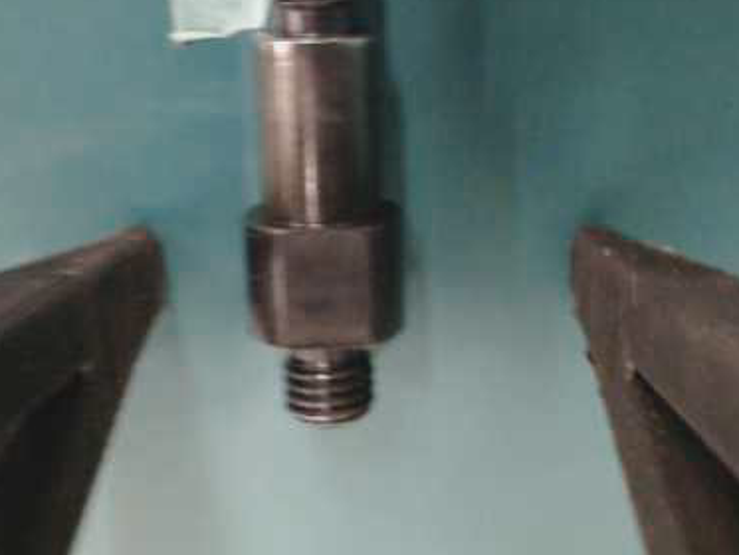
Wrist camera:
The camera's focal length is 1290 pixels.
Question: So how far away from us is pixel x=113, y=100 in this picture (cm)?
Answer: 16.1 centimeters

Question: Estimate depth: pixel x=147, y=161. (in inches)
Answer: 6.4 inches

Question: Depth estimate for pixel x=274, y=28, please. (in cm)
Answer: 15.2 centimeters

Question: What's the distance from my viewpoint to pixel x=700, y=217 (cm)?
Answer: 16.7 centimeters

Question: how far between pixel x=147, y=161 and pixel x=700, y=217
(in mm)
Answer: 71 millimeters

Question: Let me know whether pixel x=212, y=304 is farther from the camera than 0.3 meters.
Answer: nope

